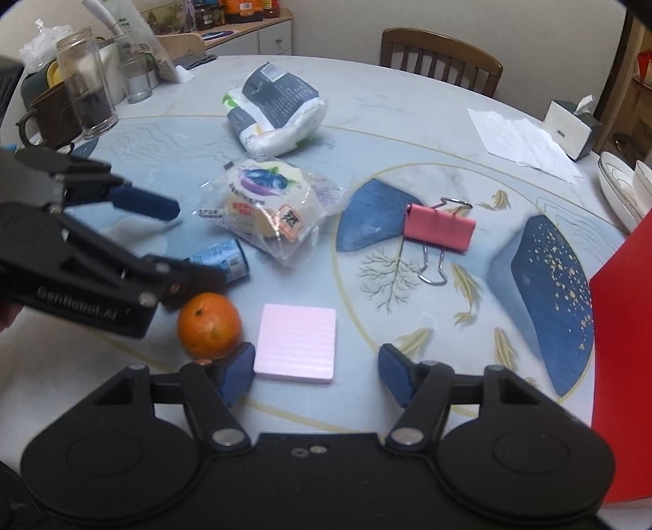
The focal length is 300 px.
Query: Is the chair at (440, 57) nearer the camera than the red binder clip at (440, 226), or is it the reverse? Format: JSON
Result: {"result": "red binder clip"}
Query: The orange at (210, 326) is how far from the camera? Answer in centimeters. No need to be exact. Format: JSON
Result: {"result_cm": 15}
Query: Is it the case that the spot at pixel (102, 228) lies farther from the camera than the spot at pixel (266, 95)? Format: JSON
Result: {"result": false}
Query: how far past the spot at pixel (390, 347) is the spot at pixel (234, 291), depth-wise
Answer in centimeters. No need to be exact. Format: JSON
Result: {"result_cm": 6}
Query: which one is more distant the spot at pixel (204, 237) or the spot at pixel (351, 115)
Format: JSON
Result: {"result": "spot at pixel (351, 115)"}
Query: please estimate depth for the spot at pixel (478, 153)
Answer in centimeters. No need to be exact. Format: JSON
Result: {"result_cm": 31}
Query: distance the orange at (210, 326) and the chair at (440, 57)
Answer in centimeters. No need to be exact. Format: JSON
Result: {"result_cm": 121}
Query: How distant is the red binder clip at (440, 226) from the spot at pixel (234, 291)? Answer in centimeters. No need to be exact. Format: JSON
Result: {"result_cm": 15}
